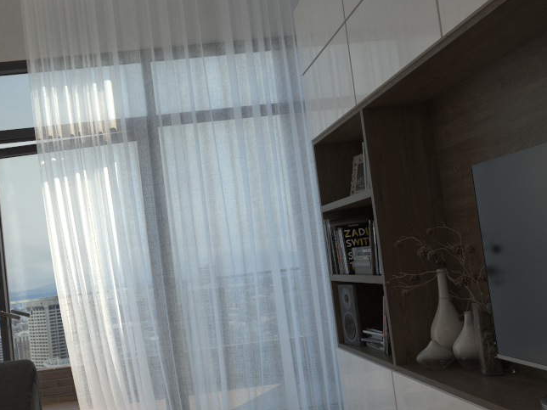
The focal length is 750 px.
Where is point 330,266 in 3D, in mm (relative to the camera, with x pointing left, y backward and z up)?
(-320, -4286, -345)

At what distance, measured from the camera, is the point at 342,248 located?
4047 millimetres

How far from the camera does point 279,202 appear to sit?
4711mm

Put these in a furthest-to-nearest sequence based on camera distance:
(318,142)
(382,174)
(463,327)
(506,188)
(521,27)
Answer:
(318,142)
(382,174)
(463,327)
(506,188)
(521,27)

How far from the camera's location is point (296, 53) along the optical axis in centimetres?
492

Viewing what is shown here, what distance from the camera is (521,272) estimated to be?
99.7 inches

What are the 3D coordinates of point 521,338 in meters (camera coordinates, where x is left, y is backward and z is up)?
(-0.82, -2.58, -0.44)

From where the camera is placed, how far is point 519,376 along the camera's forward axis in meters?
2.82

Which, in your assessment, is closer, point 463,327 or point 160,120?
point 463,327

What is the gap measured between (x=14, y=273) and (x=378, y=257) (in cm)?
257

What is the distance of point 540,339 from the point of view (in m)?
2.46

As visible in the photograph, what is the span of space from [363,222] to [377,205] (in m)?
0.85

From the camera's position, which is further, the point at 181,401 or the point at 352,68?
the point at 181,401

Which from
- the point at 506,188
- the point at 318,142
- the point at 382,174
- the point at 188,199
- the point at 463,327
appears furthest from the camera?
the point at 188,199

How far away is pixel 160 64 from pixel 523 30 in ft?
9.08

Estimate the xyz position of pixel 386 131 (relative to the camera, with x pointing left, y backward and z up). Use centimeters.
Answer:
(-50, -343, 33)

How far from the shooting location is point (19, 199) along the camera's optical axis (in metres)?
4.87

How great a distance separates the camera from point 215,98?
4817 millimetres

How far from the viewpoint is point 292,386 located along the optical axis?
15.0 ft

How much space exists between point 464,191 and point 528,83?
2.28ft

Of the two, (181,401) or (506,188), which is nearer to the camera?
(506,188)

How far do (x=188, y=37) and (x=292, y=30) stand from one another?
2.19 ft

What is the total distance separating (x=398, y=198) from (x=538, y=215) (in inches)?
41.5
